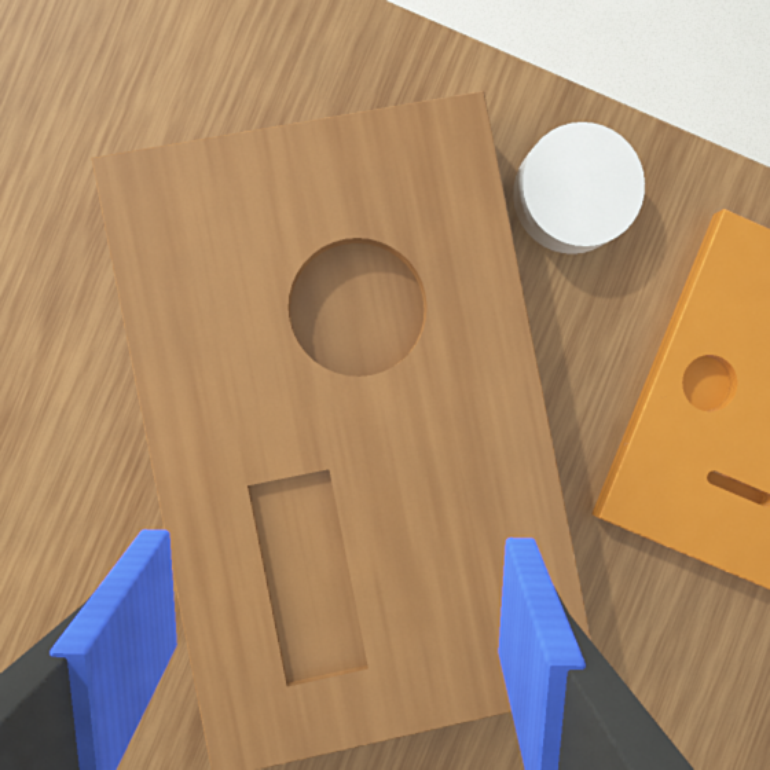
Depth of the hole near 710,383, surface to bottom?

~0.7 cm

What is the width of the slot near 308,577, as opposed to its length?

~2.9 cm

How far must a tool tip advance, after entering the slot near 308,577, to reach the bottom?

~0.4 cm

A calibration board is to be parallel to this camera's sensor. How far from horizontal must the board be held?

~4 degrees

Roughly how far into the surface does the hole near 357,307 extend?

~0.9 cm

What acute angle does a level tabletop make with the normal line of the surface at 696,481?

~90 degrees

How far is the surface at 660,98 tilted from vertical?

~90 degrees

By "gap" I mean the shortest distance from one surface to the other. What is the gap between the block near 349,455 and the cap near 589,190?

~1.0 cm

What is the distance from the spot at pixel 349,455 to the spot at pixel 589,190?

~13.3 cm

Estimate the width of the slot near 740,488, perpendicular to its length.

~0.5 cm

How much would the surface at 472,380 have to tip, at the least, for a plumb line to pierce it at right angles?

~0 degrees

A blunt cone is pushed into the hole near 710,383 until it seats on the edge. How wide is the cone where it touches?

~2.2 cm

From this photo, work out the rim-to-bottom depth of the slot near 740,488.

~0.7 cm

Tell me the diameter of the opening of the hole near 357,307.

~4.9 cm

